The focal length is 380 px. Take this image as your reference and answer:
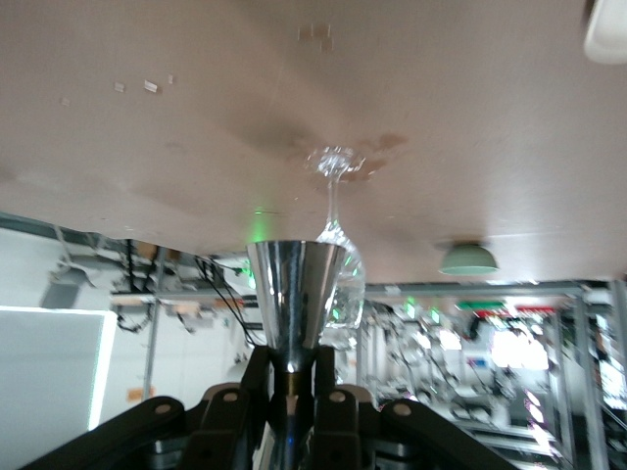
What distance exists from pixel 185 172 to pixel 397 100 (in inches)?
11.94

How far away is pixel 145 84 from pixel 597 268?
4.490 feet

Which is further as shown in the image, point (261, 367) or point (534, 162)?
point (534, 162)

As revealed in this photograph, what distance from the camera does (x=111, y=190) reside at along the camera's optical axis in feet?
1.894

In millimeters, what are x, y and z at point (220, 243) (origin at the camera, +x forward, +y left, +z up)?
(946, 238, -10)

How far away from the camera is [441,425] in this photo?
10.3 cm

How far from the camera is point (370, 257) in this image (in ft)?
3.543

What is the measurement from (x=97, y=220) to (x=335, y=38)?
2.211ft

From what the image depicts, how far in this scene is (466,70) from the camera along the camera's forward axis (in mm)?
293

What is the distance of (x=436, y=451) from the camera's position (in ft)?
0.305

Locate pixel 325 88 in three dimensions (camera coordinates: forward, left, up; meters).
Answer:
(0.320, -0.008, 0.127)

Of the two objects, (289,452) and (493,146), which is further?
(493,146)

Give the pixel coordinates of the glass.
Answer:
(335, 279)

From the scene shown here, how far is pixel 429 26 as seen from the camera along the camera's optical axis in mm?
250

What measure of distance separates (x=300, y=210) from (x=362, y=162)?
0.220 meters

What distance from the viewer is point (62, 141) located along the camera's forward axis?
425 millimetres

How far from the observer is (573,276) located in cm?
137.3

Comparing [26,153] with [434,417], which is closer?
[434,417]
